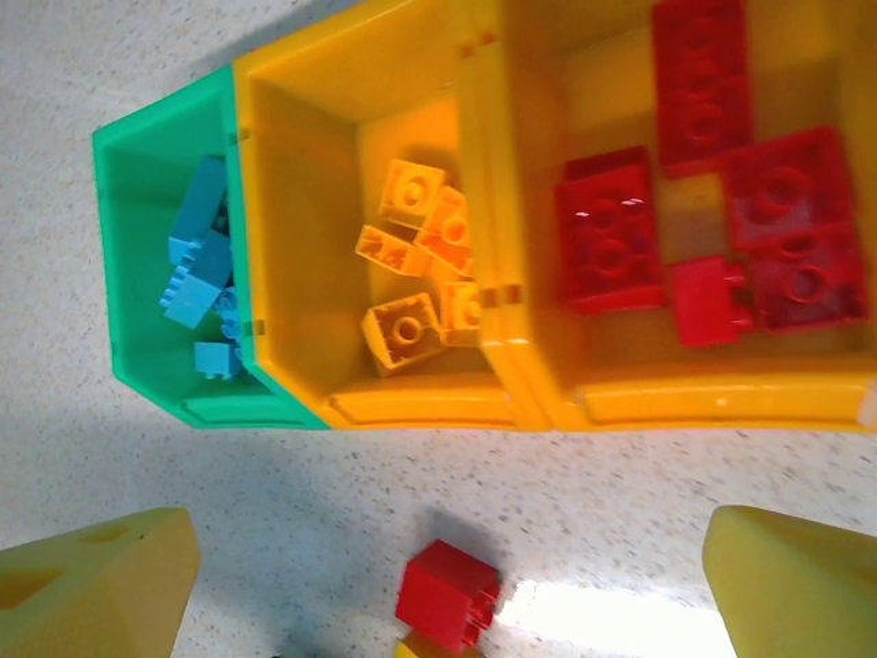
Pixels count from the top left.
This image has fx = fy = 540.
Please report the distance between the fingertips and the containers at <413, 406>. Give it in cm. Number only.
15.7
What is the projected distance from the fingertips to the binned legos at <413, 331> along the approach direction? Give it in cm. Number only.
18.0
Is the binned legos at <413, 331> leftwards compared to the claw? (Y/N)
Y
